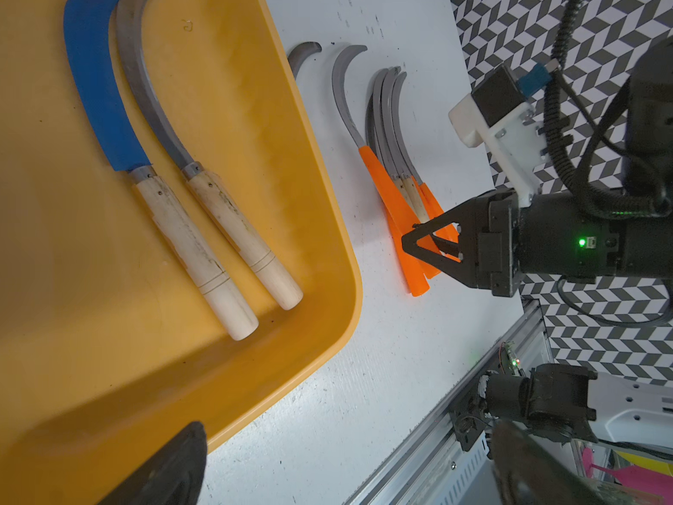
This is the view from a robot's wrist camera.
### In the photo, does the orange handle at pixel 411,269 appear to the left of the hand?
No

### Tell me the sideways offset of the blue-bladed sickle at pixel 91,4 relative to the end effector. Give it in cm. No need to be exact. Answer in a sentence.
That's 16 centimetres left.

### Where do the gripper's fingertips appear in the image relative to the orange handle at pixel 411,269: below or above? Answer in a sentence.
In the image, the gripper's fingertips are below the orange handle at pixel 411,269.

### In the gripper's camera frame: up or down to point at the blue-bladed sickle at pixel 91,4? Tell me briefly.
Needs to go up.

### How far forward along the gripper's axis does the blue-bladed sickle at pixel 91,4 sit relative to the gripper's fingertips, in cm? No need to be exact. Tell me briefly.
19 centimetres in the pointing direction.

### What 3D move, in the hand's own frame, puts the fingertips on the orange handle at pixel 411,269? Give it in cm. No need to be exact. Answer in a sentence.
Shift 11 centimetres right, 9 centimetres down and 27 centimetres forward.

